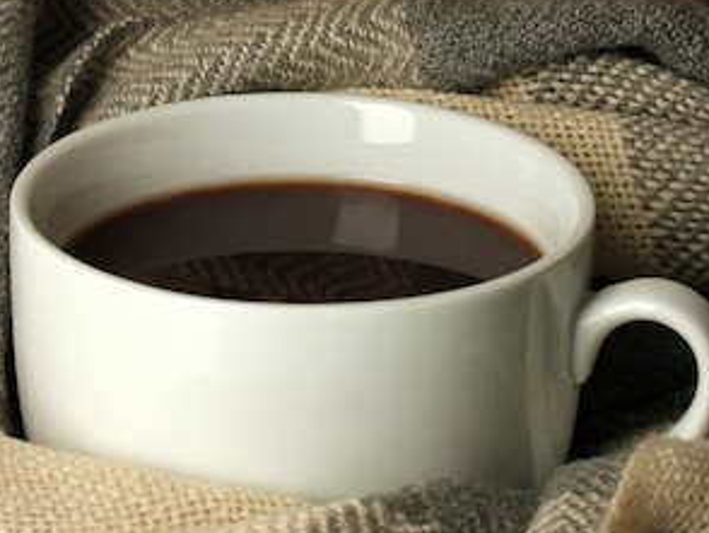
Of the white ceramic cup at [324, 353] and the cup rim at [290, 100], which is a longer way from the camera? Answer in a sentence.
When the white ceramic cup at [324, 353] and the cup rim at [290, 100] are compared by camera distance, the farther is the cup rim.
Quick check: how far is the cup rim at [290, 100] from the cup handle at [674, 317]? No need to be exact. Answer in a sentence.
A string stretched from the cup rim at [290, 100] to the cup handle at [674, 317] would measure 0.10 m.
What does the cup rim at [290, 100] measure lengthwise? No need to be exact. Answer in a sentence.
The object referred to as the cup rim at [290, 100] is roughly 0.10 m long.
